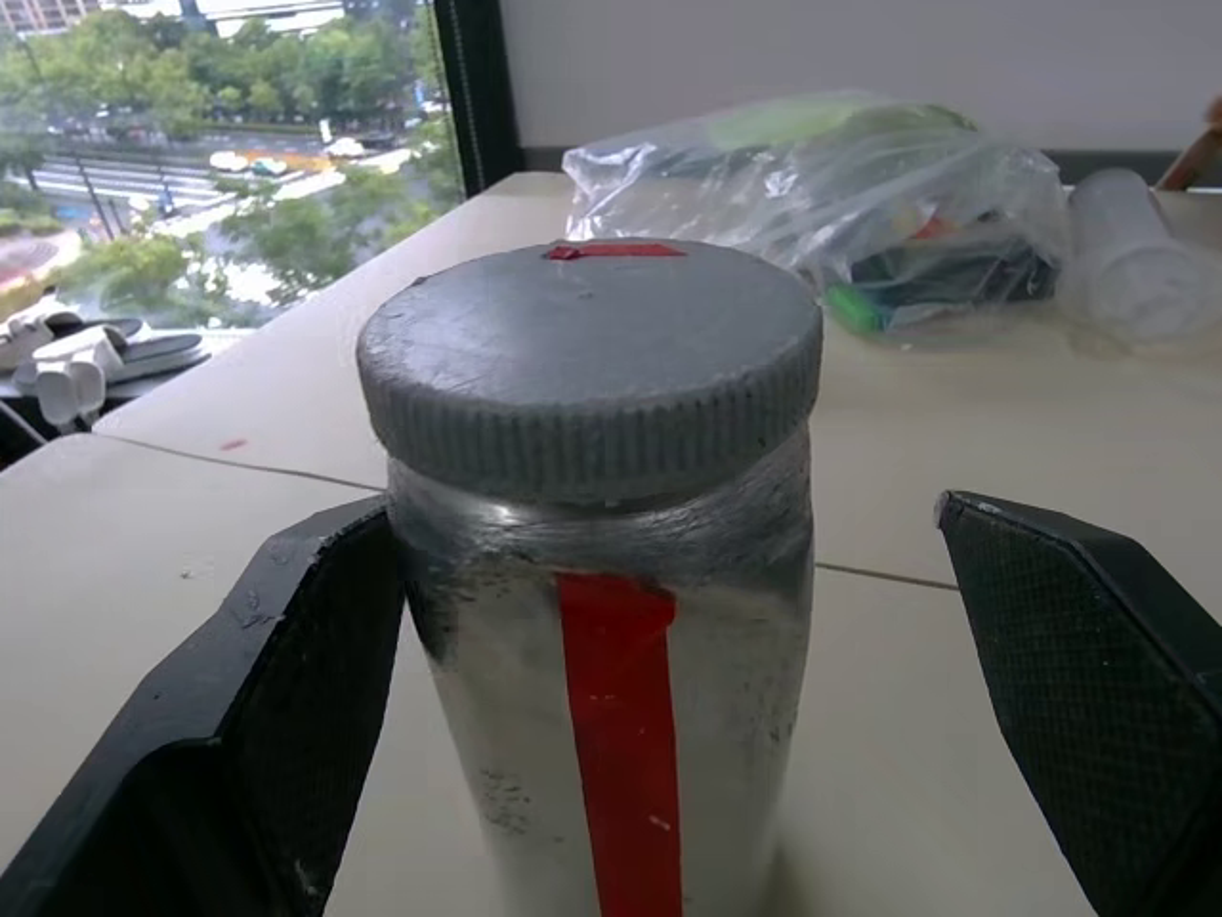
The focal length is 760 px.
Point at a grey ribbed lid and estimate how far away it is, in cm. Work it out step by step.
Position in the image: (527, 377)
Edge pixels: (362, 380), (818, 365)
Apparent span = √((818 - 362)² + (380 - 365)²) = 456 px
True span ≈ 4.3 cm
Depth = focal length × true span / apparent span = 760 × 4.3 / 456 = 7.2 cm
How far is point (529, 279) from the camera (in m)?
0.087
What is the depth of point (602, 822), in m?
0.093
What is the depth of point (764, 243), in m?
0.350
